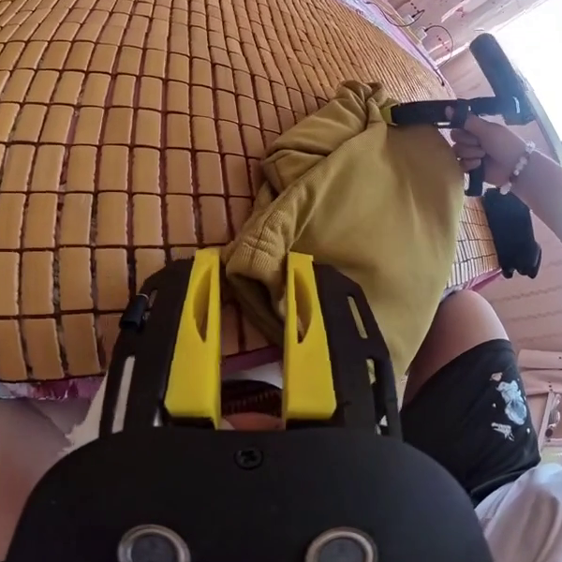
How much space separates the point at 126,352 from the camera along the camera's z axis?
0.234 feet

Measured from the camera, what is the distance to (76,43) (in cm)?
10.3

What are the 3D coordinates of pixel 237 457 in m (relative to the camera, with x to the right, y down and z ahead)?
(-0.009, 0.038, 0.050)

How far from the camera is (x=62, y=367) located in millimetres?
99

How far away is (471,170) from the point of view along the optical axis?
0.228 m

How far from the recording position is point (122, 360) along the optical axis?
0.228 feet

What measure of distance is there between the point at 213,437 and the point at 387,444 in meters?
0.039

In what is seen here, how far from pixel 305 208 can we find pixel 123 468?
0.142m

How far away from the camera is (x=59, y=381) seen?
98mm

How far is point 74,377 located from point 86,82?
7.18 inches

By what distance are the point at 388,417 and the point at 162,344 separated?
68 millimetres

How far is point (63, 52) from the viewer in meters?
0.098

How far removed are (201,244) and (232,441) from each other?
118 millimetres

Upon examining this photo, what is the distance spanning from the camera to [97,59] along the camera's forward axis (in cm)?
11.5

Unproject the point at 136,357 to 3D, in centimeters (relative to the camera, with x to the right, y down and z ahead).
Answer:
(-4.3, 2.4, 7.1)

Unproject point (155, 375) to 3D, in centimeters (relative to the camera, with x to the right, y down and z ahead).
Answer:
(-3.5, 2.7, 6.7)

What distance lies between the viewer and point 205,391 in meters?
0.067

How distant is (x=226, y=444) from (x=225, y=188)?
0.148 m
